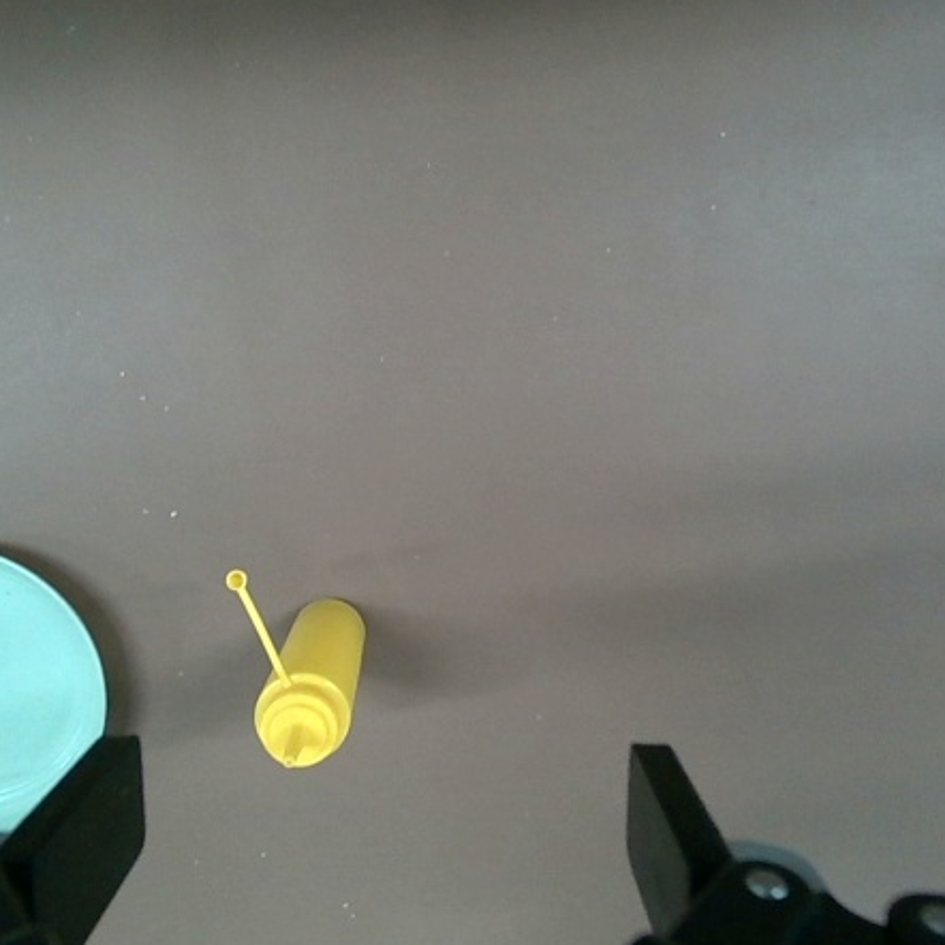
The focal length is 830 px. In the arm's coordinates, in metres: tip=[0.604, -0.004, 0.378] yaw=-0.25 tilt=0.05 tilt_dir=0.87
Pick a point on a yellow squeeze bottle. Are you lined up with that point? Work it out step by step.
Yellow squeeze bottle: at (308, 685)
Spot straight below the gripper: (413, 506)
Gap right in the picture ≈ -0.052 m
Gap up in the picture ≈ -0.072 m
Picture right, in the arm's axes = (cos(yaw), sin(yaw)) = (cos(-0.25), sin(-0.25)) = (0.969, -0.247)
Picture up, in the arm's axes = (-sin(yaw), cos(yaw)) = (0.247, 0.969)
Move = gap right × picture right + gap up × picture up = -0.052 × (0.969, -0.247) + (-0.072) × (0.247, 0.969) = (-0.068, -0.057) m
Goal = tip + move = (0.604, -0.004) + (-0.068, -0.057) = (0.536, -0.061) m
Length of the move = √((-0.068)² + (-0.057)²) = 0.089 m
Lined up (within 0.02 m)? 0.089 ≥ 0.02, so no
